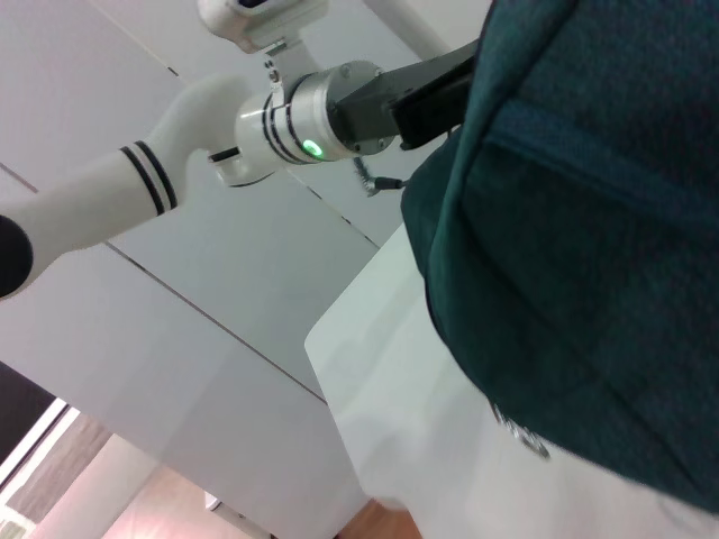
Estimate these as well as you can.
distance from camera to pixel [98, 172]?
About 51cm

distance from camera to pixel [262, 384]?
About 166cm

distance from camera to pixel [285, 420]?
About 170cm

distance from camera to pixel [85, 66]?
About 135cm

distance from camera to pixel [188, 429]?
About 168cm

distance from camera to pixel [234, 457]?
About 172cm

